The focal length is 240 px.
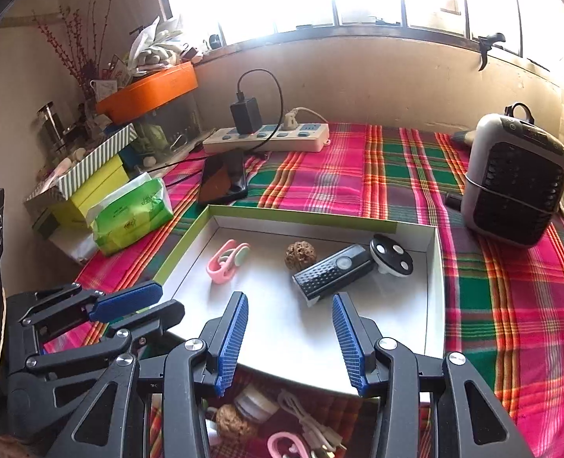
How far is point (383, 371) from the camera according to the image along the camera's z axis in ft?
0.22

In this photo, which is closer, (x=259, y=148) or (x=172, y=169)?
(x=259, y=148)

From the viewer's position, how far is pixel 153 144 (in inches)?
19.42

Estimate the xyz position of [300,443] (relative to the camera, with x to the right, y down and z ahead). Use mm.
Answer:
(11, 132, 105)

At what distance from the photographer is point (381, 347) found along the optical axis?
0.243 feet

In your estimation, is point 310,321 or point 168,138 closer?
point 310,321

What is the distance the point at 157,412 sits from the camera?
139 millimetres

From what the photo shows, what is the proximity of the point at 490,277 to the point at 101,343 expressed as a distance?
30.6cm

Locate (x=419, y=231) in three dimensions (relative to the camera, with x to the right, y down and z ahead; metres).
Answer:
(0.122, 0.002, 0.190)

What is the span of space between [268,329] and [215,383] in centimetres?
13.0

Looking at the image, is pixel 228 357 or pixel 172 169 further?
pixel 172 169

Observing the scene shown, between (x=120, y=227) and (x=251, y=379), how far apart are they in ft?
0.91

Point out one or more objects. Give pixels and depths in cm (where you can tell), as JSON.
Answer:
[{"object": "small grey fan", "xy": [517, 183]}, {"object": "plaid cloth", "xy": [505, 308]}, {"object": "small jar", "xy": [256, 404], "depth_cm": 12.2}, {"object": "coiled cable", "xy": [309, 421]}]

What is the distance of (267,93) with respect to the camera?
51.0cm

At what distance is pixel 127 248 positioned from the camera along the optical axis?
0.30 m

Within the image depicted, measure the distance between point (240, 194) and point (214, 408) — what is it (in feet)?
0.85

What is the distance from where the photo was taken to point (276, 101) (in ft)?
1.71

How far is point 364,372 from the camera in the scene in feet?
0.23
